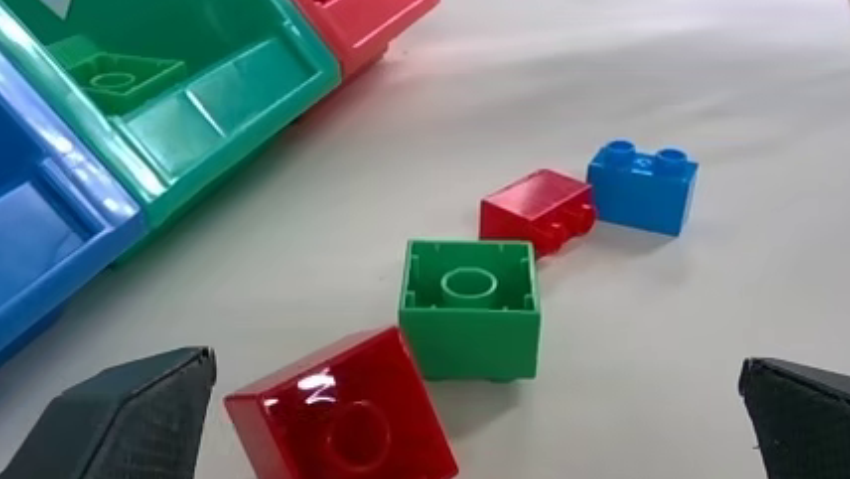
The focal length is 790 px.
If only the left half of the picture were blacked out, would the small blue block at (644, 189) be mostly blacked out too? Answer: No
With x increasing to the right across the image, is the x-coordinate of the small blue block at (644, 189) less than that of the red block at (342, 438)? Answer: No
